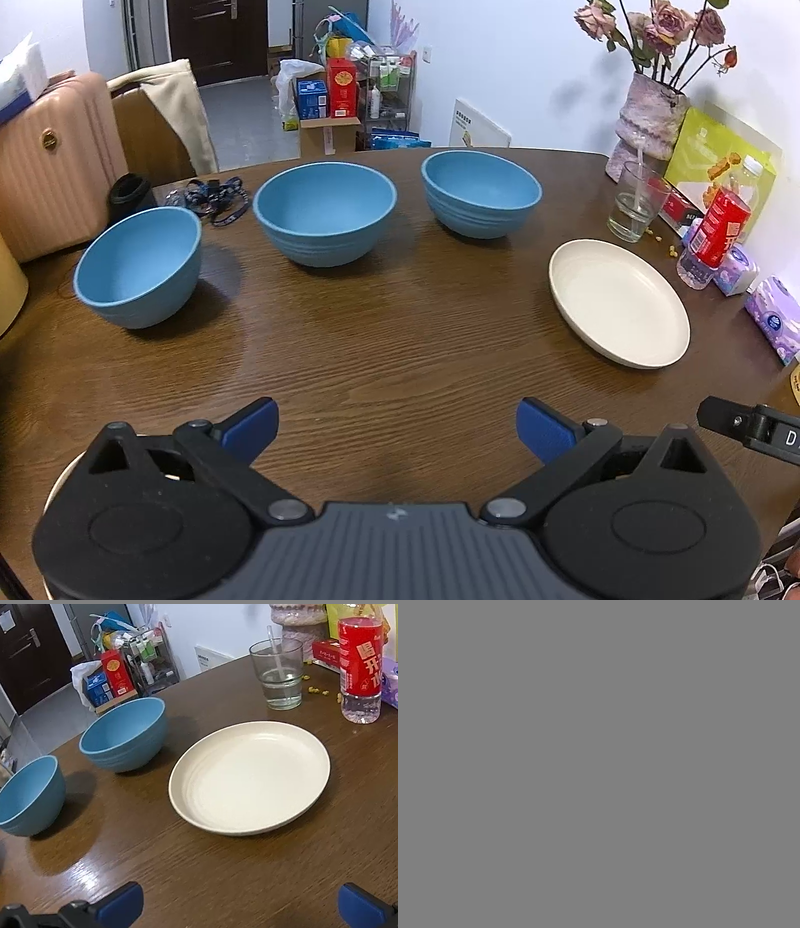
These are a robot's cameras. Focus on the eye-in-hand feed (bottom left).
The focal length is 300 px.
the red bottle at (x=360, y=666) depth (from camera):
35.1 cm
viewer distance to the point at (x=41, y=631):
386.5 cm
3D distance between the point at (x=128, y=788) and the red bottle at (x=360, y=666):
37.9 cm
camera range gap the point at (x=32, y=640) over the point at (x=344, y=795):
355.8 cm
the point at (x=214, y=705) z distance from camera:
57.4 cm
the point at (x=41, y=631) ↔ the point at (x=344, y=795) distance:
493.9 cm
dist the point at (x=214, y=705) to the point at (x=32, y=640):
465.0 cm
